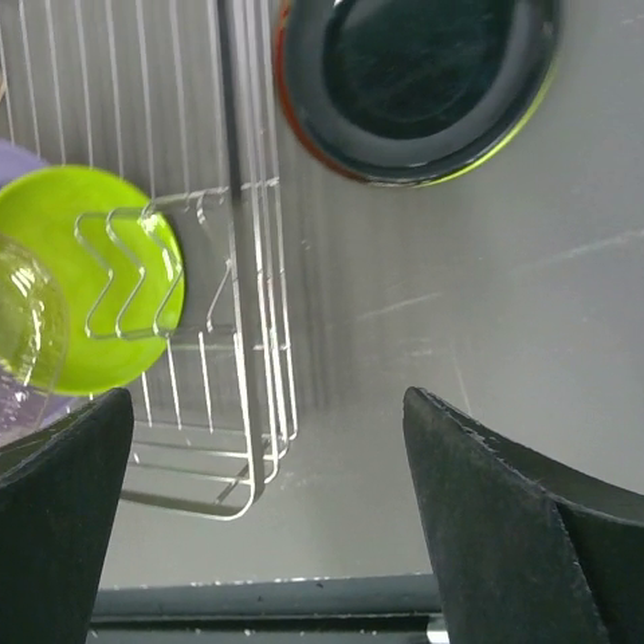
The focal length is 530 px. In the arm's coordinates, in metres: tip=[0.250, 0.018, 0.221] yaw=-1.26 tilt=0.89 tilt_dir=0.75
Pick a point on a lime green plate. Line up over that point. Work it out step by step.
Lime green plate: at (36, 208)
Spot straight below the gripper: (421, 332)
Gap right in the image ≈ -0.217 m
Gap up in the image ≈ 0.075 m
Image right, in the arm's axes = (cos(yaw), sin(yaw)) = (cos(-1.26), sin(-1.26)) = (0.306, -0.952)
Image up, in the arm's axes = (-sin(yaw), cos(yaw)) = (0.952, 0.306)
Move = gap right × image right + gap up × image up = -0.217 × (0.306, -0.952) + 0.075 × (0.952, 0.306) = (0.005, 0.230) m
New position = tip + move = (0.250, 0.018) + (0.005, 0.230) = (0.255, 0.248) m
Distance to move = √(0.005² + 0.230²) = 0.230 m
Lined up already (within 0.02 m)? 0.230 ≥ 0.02, so no
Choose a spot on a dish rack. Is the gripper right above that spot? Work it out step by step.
Dish rack: at (144, 90)
Spot straight below the gripper: (421, 332)
Gap right in the image ≈ -0.217 m
Gap up in the image ≈ 0.178 m
Image right, in the arm's axes = (cos(yaw), sin(yaw)) = (cos(-1.26), sin(-1.26)) = (0.306, -0.952)
Image up, in the arm's axes = (-sin(yaw), cos(yaw)) = (0.952, 0.306)
Move = gap right × image right + gap up × image up = -0.217 × (0.306, -0.952) + 0.178 × (0.952, 0.306) = (0.103, 0.261) m
New position = tip + move = (0.250, 0.018) + (0.103, 0.261) = (0.353, 0.279) m
Distance to move = √(0.103² + 0.261²) = 0.281 m
Lined up (within 0.02 m)? 0.281 ≥ 0.02, so no
